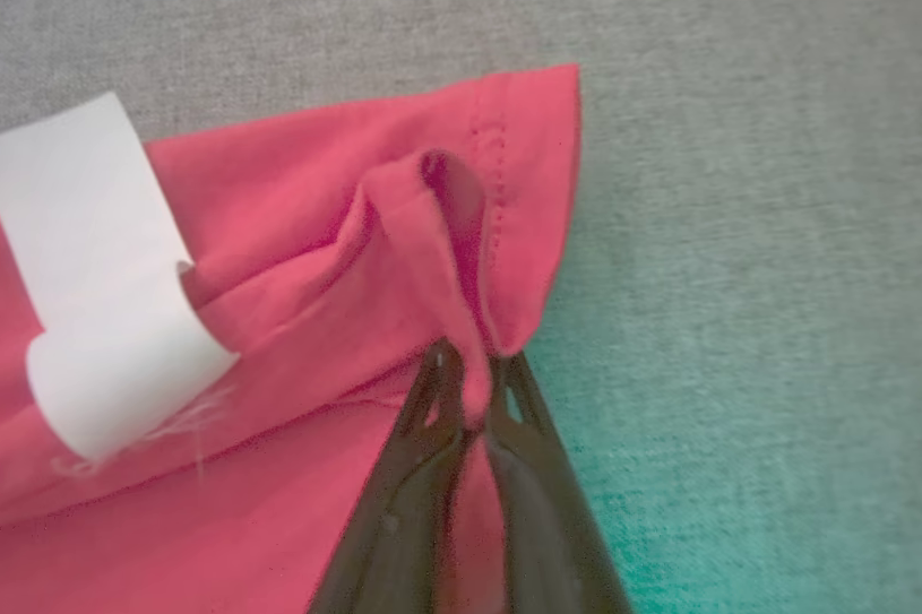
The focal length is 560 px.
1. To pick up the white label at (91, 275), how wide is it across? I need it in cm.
roughly 2.7 centimeters
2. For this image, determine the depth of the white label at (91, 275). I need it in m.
0.091 meters, roughly.
